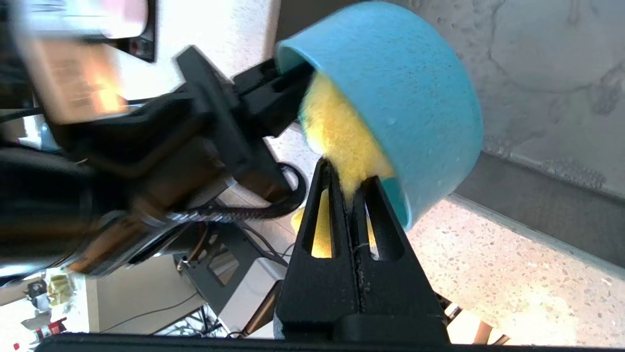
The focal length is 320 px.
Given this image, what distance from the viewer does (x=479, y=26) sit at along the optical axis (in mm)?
465

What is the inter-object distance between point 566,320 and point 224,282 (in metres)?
0.477

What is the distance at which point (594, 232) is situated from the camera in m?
0.300

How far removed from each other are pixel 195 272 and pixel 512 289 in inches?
20.52

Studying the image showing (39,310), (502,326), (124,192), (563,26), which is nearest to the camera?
(124,192)

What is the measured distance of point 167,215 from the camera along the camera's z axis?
0.178 m

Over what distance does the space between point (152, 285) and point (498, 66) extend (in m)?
1.880

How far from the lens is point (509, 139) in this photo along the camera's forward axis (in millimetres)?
463

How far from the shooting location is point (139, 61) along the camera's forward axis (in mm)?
638

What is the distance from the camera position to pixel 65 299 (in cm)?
138.1

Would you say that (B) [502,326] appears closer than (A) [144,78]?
Yes

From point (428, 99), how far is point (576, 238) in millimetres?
265

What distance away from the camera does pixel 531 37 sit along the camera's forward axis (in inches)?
16.89

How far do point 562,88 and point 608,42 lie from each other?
0.210 feet

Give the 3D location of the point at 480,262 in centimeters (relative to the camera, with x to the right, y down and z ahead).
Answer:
(15.9, 8.1, 29.9)

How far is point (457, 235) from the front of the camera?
0.307 meters

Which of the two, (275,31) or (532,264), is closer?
(532,264)

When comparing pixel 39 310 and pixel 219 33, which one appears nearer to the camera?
pixel 219 33

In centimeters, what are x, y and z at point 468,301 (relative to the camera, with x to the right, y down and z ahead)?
(15.5, 12.3, 31.4)

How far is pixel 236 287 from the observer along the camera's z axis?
0.540m

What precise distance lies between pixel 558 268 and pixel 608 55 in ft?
0.998

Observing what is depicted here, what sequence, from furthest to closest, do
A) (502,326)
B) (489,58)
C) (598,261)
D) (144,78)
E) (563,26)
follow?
1. (144,78)
2. (489,58)
3. (563,26)
4. (502,326)
5. (598,261)

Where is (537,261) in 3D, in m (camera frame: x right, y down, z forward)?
(0.193, 0.072, 0.269)
